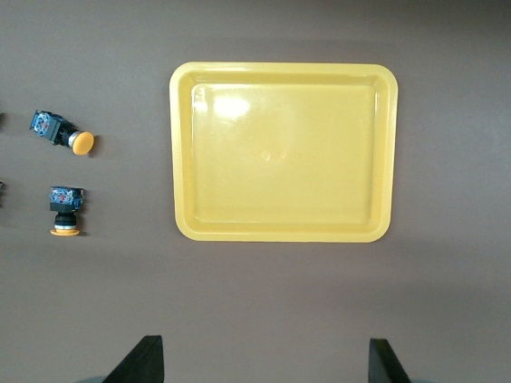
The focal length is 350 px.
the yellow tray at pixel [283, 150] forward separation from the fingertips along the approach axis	0.404 m
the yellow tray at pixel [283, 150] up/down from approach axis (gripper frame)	up 0.121 m
